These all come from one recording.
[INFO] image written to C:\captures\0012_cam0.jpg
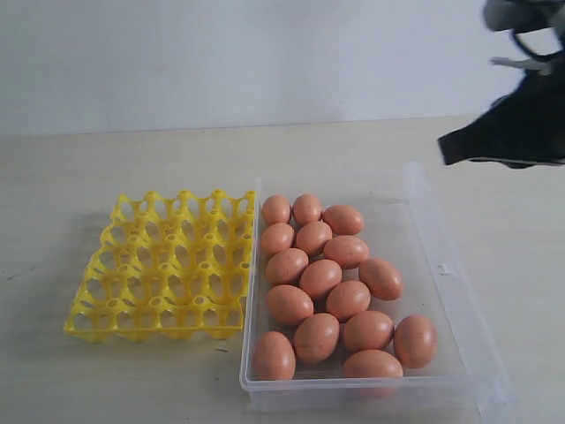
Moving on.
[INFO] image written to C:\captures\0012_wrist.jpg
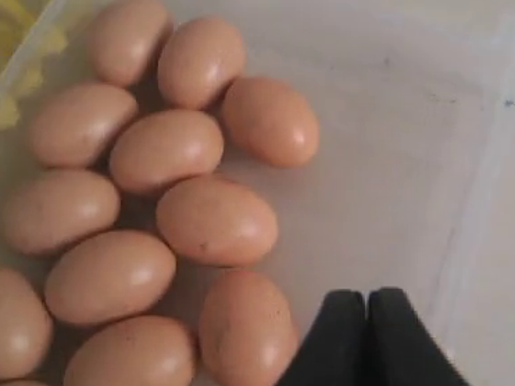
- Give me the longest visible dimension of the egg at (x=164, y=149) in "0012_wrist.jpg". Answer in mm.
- 57 millimeters
